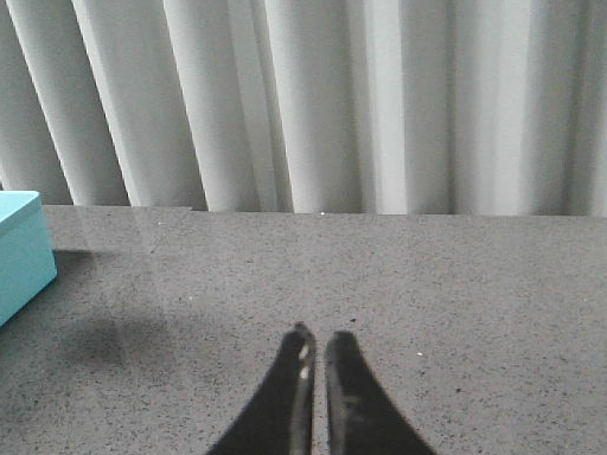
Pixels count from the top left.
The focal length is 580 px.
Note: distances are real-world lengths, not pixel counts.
Operator: Report the point-to-point distance between the spot at pixel (242, 10) and the spot at pixel (186, 301). No need to be exact.
Robot: It's about 13 in.
Operator: Is the separation between the spot at pixel (242, 10) and the camera under 18 in?
Robot: no
Operator: What distance separates the spot at pixel (5, 173) from the camera? No need to be exact.
Robot: About 33 in.
Operator: Relative to the spot at pixel (287, 439), how far back does the spot at pixel (534, 152) sit? No need to be exact.
Robot: The spot at pixel (534, 152) sits 22 in further back.
Operator: How much more distant than the spot at pixel (186, 301) is the spot at pixel (270, 100)? No need to be exact.
Robot: About 4 in further away.
Operator: What is the Euclidean distance between the spot at pixel (243, 266) and the spot at pixel (534, 152)? No need to be exact.
Robot: Close to 14 in.
Operator: 10 in — is the spot at pixel (243, 266) closer than that to the camera?
Robot: no
